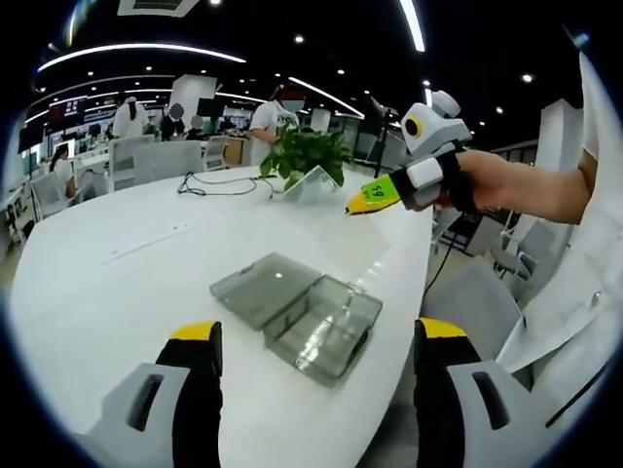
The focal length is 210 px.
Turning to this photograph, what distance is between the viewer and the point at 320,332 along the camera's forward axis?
29.0cm

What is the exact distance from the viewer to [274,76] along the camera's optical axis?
4010mm

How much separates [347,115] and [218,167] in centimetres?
398.4

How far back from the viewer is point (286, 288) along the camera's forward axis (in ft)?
1.090

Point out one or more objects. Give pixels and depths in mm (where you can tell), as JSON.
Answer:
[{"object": "divider", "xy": [316, 184]}, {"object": "box", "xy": [297, 307], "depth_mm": 299}]

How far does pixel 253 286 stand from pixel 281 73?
17.680 feet

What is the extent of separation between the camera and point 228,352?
0.226m

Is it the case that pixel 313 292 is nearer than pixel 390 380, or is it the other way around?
pixel 390 380

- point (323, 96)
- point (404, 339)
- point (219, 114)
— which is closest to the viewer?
point (404, 339)

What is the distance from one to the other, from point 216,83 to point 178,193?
5.356 metres

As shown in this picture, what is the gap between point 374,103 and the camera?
1.759 metres

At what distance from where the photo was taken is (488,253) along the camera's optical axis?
6.903ft

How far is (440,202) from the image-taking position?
0.215m

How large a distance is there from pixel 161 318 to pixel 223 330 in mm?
109

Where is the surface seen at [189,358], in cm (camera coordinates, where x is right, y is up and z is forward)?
(-5.5, -5.4, 6.4)

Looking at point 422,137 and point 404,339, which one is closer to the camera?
point 422,137

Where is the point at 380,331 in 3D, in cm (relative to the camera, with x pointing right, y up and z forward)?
(10.8, -16.6, 30.8)

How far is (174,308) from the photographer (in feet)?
0.848
